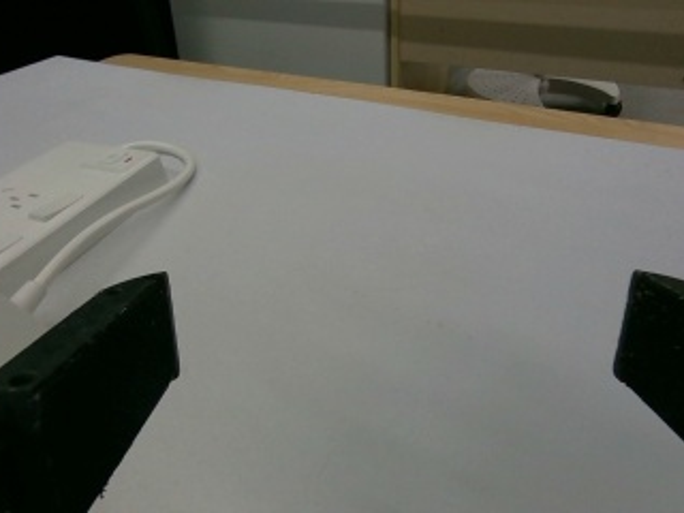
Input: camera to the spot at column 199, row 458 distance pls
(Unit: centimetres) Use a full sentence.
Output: The estimated depth of the spot at column 199, row 458 from the camera is 17.5 cm.
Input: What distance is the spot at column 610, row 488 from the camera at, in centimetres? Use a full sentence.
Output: Along the camera's viewing axis, the spot at column 610, row 488 is 15.6 cm out.
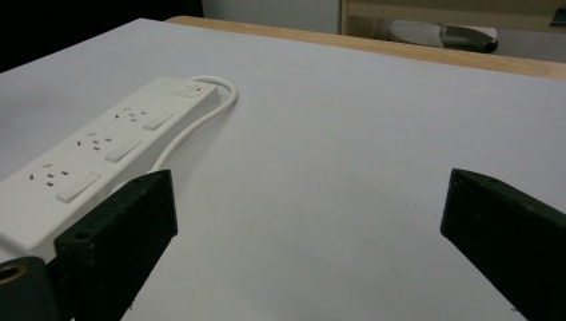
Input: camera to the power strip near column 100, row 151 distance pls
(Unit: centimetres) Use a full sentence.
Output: The estimated depth of the power strip near column 100, row 151 from the camera is 24.4 cm.
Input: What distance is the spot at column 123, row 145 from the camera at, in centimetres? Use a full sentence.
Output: Along the camera's viewing axis, the spot at column 123, row 145 is 24.6 cm out.
